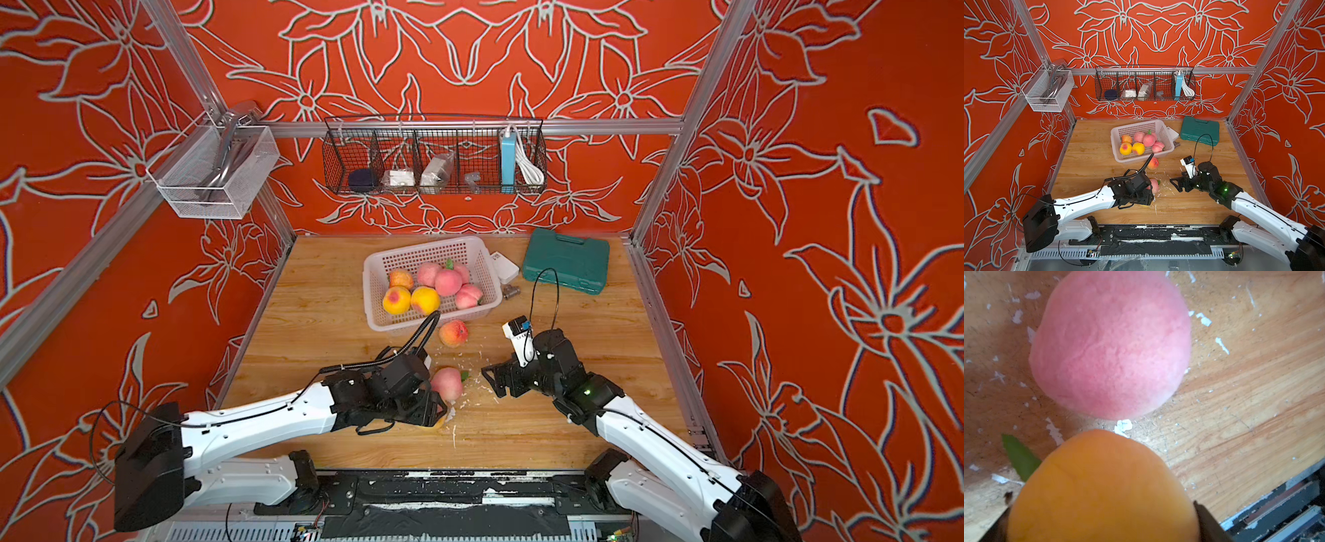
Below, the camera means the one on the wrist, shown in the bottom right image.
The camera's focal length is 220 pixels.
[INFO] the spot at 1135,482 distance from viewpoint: 7.8 cm
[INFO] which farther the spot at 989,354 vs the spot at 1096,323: the spot at 989,354
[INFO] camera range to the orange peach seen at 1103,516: 7.0 cm
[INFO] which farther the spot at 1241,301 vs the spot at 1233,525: the spot at 1233,525
